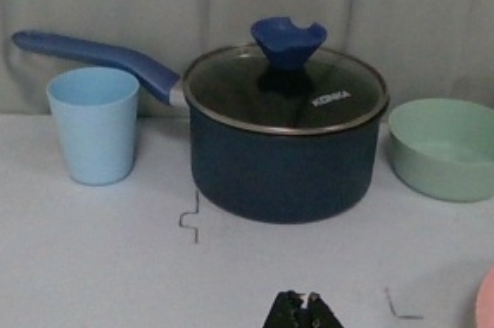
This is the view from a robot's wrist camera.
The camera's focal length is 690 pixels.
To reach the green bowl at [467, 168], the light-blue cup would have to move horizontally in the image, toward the right.
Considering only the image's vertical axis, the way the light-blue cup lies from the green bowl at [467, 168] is up.
